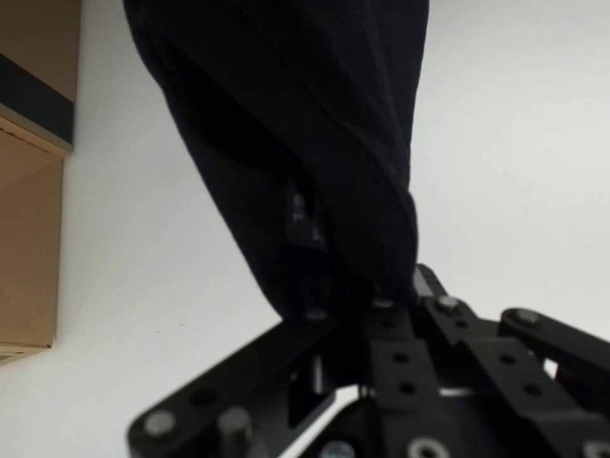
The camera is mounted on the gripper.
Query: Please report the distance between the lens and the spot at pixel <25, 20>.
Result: 52.1 inches.
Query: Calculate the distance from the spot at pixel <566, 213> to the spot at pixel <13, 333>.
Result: 46.6 inches.
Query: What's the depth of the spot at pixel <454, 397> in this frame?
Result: 3.8 inches.
